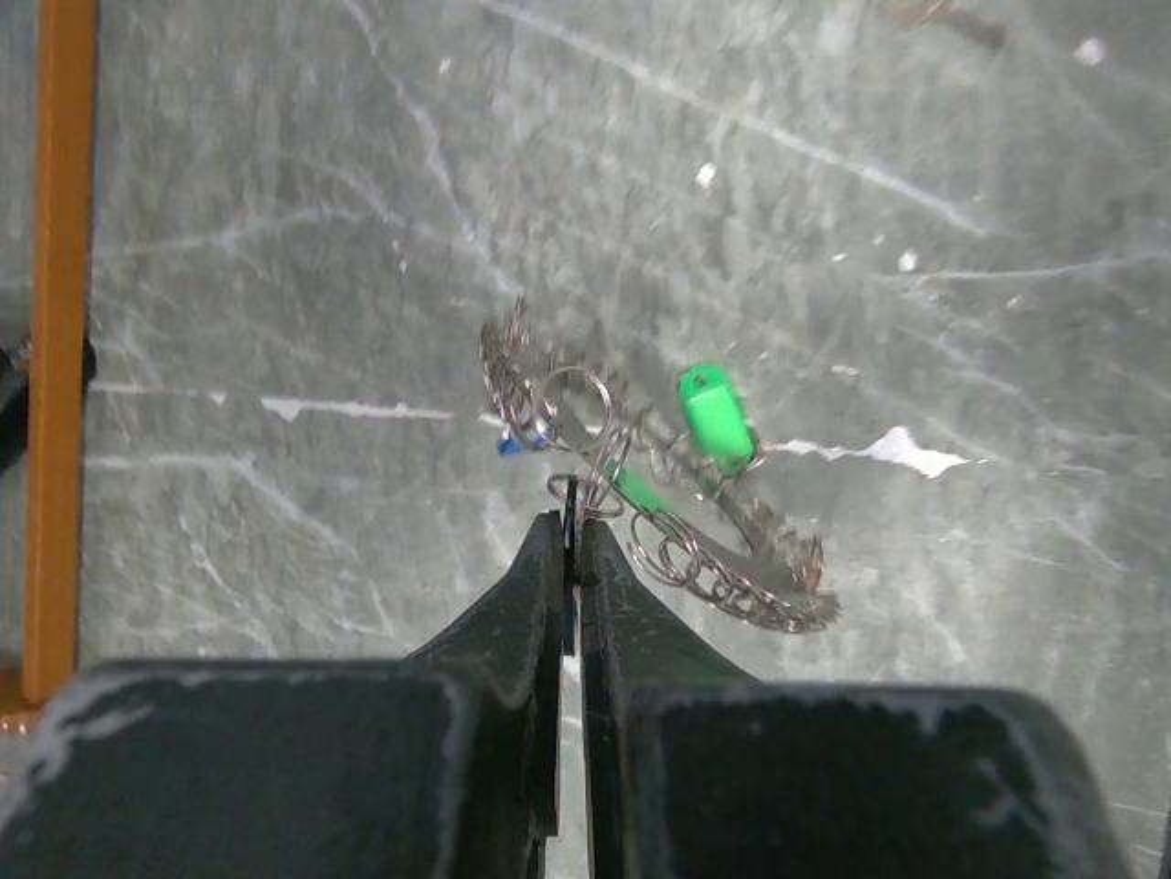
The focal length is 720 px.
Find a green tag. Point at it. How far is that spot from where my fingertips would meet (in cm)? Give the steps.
Where the fingertips would meet: at (589, 535), depth ≈ 14.9 cm
Green tag: at (716, 412), depth ≈ 31.7 cm
Forward = object depth - fingertip depth = 31.7 - 14.9 = 16.8 cm
Right of the fingertips ≈ 5.7 cm
Down from the fingertips ≈ -3.3 cm
Distance = √(forward² + right² + down²) = √(16.8² + 5.7² + (-3.3)²) = 18.0 cm
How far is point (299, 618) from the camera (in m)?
0.36
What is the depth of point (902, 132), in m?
0.30
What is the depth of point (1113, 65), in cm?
28.8
